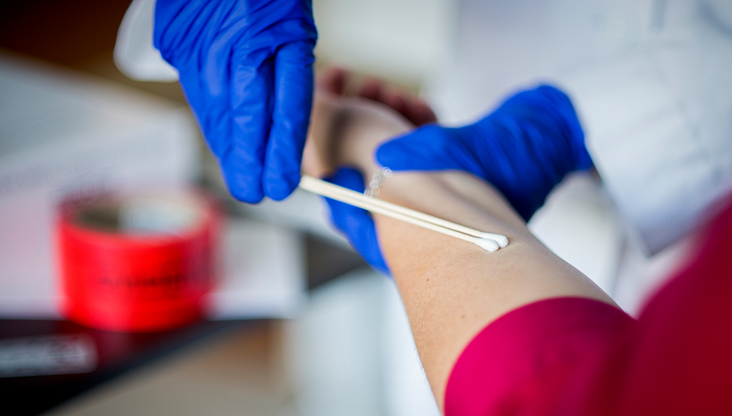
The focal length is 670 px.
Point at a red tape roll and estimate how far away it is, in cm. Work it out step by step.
Position in the image: (137, 260)
Endpoints: (60, 277), (217, 239)
Size in pixels = √((217 − 60)² + (277 − 239)²) = 162 px
True size ≈ 11.0 cm
Distance from the camera = focal length × true size / size in pixels = 670 × 11.0 / 162 = 45.5 cm
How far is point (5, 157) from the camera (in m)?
0.455
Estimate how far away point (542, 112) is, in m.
0.363
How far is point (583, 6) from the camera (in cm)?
36.9
